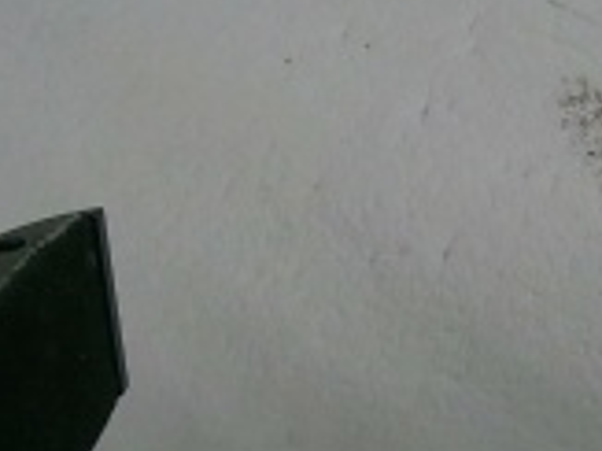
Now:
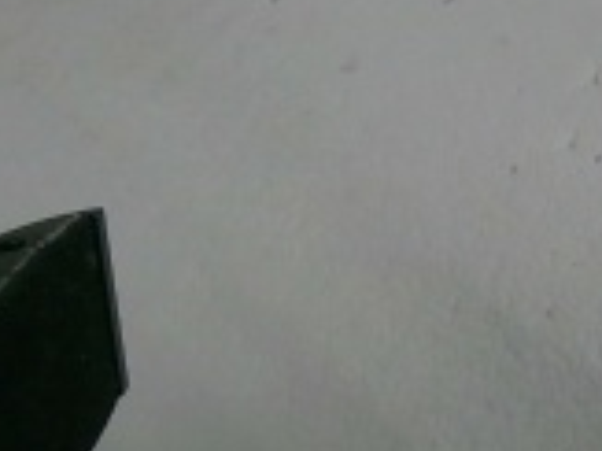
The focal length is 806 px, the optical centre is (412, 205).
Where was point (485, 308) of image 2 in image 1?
[257, 186]
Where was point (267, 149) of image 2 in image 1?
[45, 55]
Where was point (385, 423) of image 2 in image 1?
[158, 295]
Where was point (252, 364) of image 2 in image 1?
hidden
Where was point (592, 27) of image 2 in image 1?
out of view
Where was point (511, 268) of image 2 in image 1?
[282, 148]
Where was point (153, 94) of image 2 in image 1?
out of view
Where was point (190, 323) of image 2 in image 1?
out of view
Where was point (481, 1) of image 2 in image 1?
out of view
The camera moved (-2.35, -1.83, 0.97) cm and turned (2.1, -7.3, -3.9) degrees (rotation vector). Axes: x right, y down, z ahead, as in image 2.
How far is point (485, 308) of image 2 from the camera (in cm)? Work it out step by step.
Match in image 1: (257, 186)
Lens distortion: small
Without the rotation = (257, 186) rotated by (-2.1, 7.3, 3.9) degrees = (362, 209)
Disparity in x = 362 - 485 = -123 px
Pixels from centre = 362 - 412 = -50 px
Depth = (focal length × move right - pixels from centre × move ahead) / disparity = (806 × (-2.35) - (-50) × 0.97) / (-123) = (-1894.1 - (-48.5)) / (-123) = -1845.6 / (-123) = 15.0 cm
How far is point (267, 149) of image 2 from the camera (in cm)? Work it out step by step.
Match in image 1: (45, 55)
Lens distortion: small
Without the rotation = (45, 55) rotated by (-2.1, 7.3, 3.9) degrees = (174, 72)
Disparity in x = 174 - 267 = -93 px
Pixels from centre = 174 - 412 = -238 px
Depth = (focal length × move right - pixels from centre × move ahead) / disparity = (806 × (-2.35) - (-238) × 0.97) / (-93) = (-1894.1 - (-230.86)) / (-93) = -1663.24 / (-93) = 17.9 cm
